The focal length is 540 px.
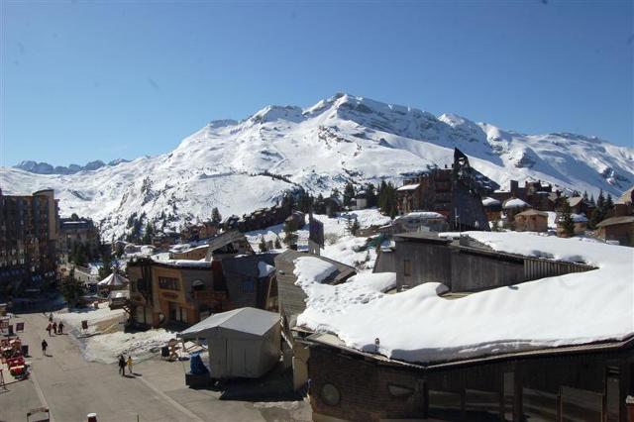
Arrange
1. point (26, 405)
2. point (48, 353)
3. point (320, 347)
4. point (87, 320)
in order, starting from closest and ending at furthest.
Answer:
point (320, 347), point (26, 405), point (48, 353), point (87, 320)

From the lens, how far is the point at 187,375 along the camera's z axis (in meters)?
24.5

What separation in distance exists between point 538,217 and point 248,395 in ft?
181

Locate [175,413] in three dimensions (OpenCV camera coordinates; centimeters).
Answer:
(-550, 789, 2084)

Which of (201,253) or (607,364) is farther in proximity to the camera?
(201,253)

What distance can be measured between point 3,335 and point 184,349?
85.4 feet

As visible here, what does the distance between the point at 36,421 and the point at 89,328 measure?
29.5 metres

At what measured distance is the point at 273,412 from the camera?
790 inches

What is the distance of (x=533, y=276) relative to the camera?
1680cm

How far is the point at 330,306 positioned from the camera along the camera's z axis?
20109 mm

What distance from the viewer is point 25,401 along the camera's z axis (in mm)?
25250

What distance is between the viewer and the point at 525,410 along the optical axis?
13133 mm

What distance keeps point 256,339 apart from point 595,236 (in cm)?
5170

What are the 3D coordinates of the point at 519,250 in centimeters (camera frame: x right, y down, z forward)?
(669, 129, 1769)

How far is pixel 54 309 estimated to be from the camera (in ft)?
225

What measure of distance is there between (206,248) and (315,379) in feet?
177

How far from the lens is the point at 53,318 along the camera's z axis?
5866 centimetres

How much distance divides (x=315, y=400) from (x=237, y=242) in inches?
1318

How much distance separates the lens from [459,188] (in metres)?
39.8

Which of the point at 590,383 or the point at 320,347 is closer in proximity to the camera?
the point at 590,383

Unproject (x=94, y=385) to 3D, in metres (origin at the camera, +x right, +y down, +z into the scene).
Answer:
(-11.22, 8.82, 27.00)

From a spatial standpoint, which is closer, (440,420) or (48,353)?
(440,420)

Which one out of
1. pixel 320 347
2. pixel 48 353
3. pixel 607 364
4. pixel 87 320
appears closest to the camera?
pixel 607 364
